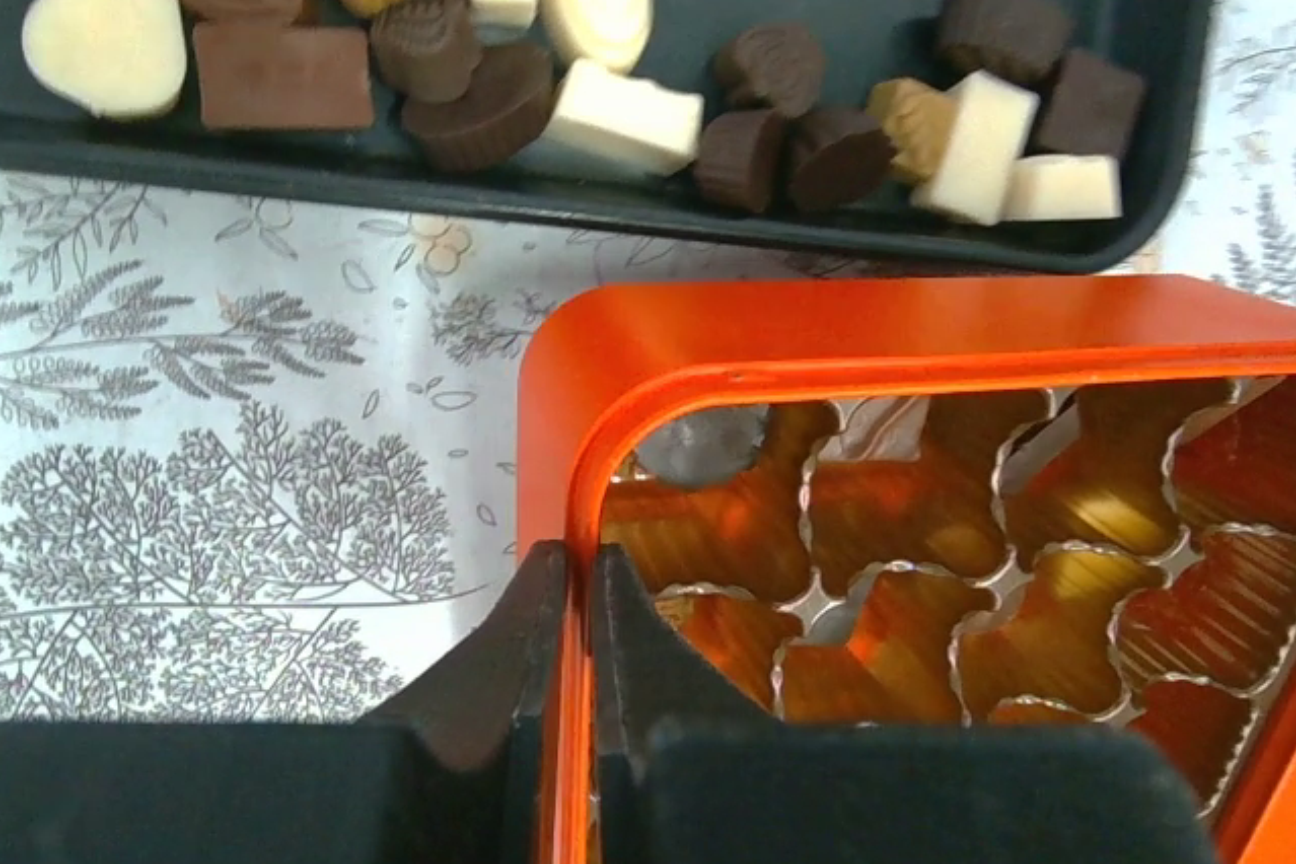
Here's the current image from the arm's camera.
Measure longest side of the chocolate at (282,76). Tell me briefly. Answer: Around 1.4 inches long.
